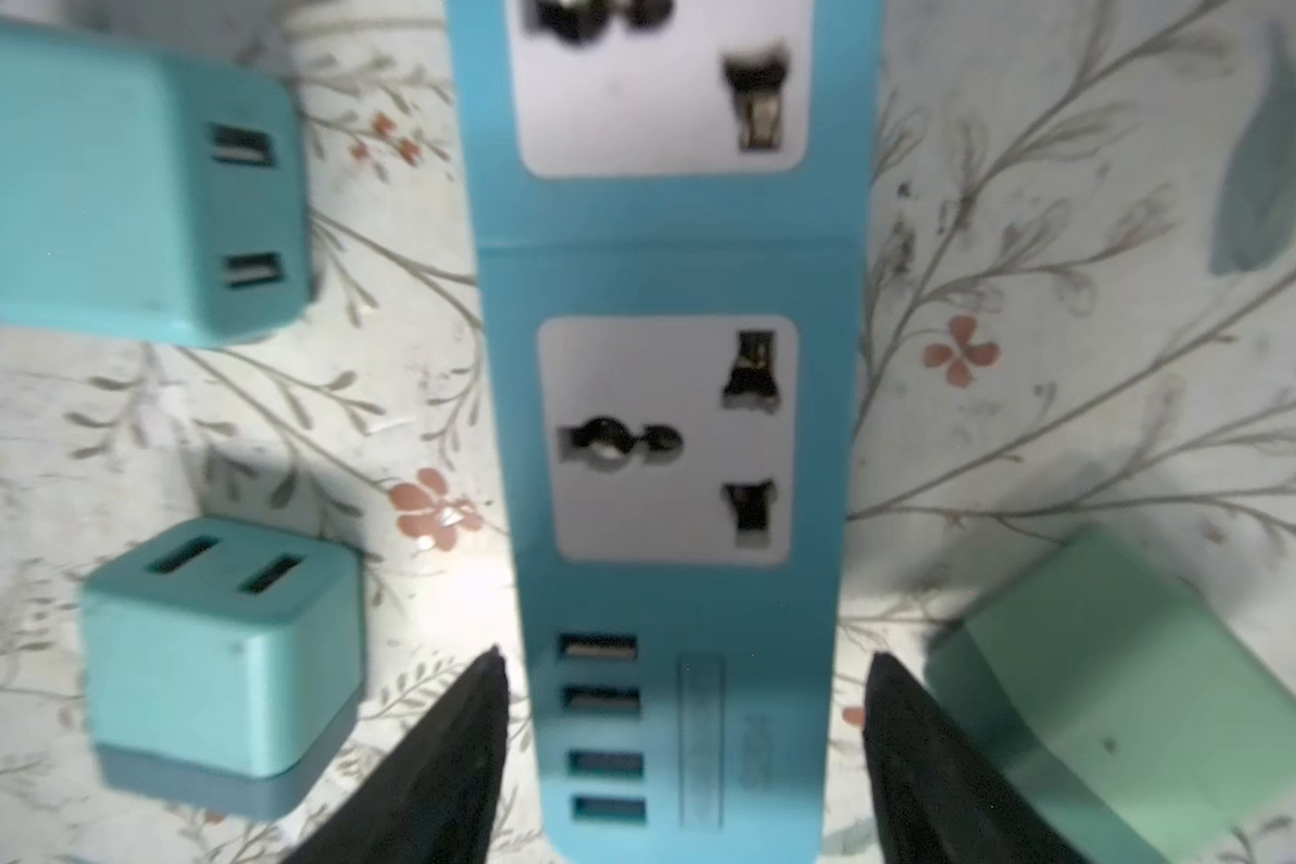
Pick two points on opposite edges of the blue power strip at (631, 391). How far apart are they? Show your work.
True size ≈ 4.8 cm
Edge pixels: (495, 391), (853, 391)
Apparent size = 853 − 495 = 358 px
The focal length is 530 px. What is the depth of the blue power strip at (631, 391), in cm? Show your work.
Depth = focal length × true size / apparent size = 530 × 4.8 / 358 = 7.1 cm
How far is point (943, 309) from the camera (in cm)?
9.4
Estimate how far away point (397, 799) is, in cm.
6.2
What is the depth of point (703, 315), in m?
0.07
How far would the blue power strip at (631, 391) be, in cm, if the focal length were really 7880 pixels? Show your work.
Depth = focal length × true size / apparent size = 7880 × 4.8 / 358 = 105.7 cm
